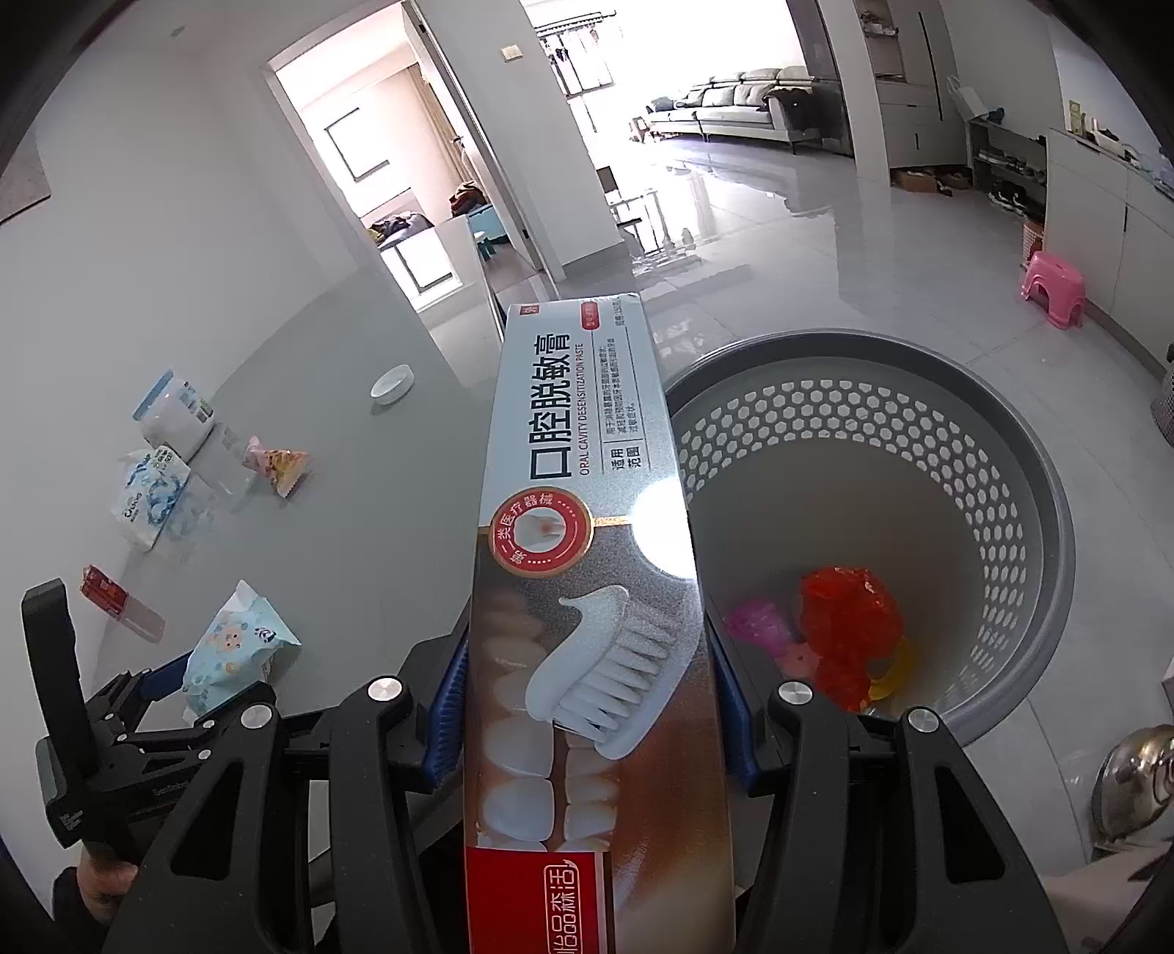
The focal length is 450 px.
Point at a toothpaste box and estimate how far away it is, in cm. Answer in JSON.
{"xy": [596, 823], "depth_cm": 7.0}
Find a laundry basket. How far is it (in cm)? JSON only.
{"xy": [845, 448], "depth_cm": 30.6}
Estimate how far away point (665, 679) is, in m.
0.086
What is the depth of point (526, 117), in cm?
154.7
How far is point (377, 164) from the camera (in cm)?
406.7
